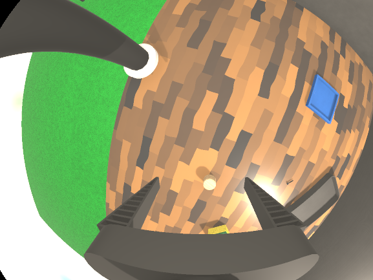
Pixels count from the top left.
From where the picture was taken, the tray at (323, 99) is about 27 centimetres away.
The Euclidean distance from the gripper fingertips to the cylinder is 16 centimetres.
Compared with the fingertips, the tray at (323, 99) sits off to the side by 32 centimetres right.
